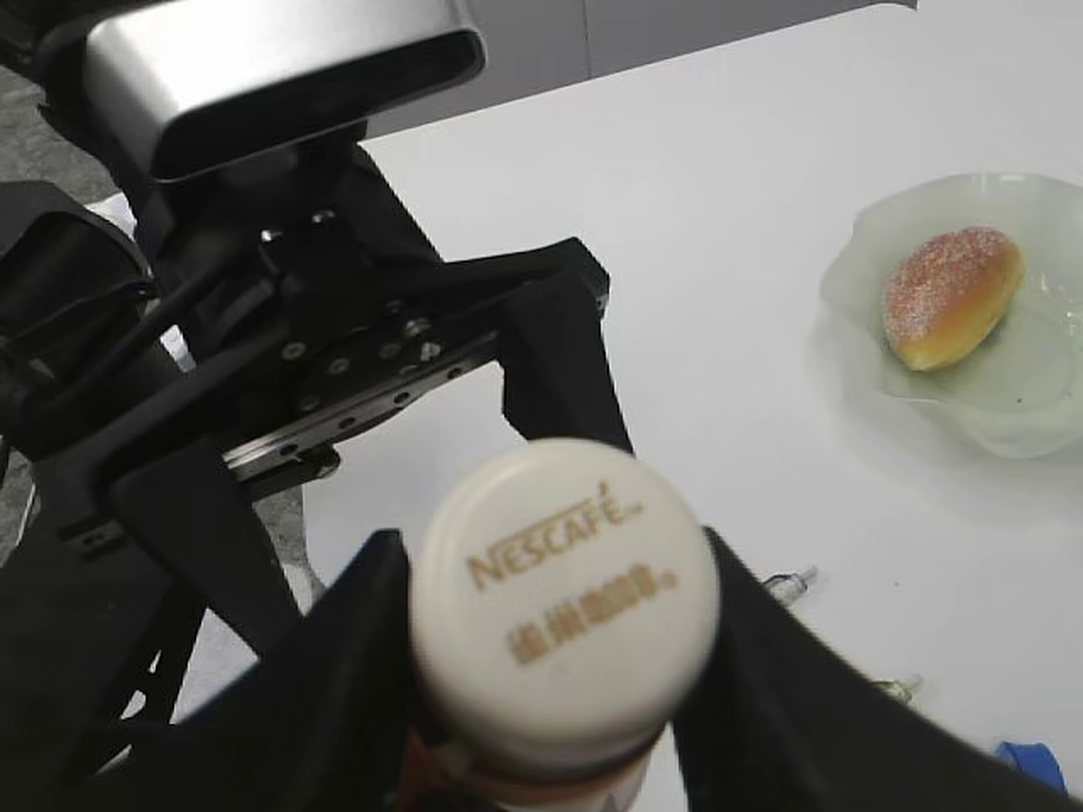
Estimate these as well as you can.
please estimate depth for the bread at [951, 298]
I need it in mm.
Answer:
roughly 530 millimetres
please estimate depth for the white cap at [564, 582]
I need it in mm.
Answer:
roughly 85 millimetres
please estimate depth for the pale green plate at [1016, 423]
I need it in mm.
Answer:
roughly 516 millimetres
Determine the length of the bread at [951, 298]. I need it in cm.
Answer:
roughly 10.6 centimetres
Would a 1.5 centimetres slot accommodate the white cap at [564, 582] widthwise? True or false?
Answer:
false
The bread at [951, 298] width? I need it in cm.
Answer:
roughly 7.0 centimetres
